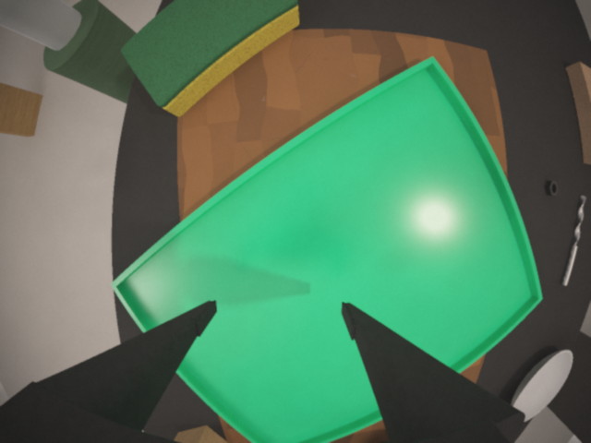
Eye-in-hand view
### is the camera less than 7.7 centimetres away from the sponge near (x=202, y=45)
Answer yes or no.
No

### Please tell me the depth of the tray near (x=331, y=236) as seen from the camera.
16.4 centimetres

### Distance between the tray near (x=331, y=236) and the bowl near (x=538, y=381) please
32.7 centimetres

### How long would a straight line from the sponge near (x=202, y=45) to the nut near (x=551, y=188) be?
29.3 centimetres

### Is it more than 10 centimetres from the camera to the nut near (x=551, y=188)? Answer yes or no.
Yes

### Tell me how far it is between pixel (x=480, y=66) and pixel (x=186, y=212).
25.7 centimetres

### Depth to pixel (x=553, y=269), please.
15.9 centimetres

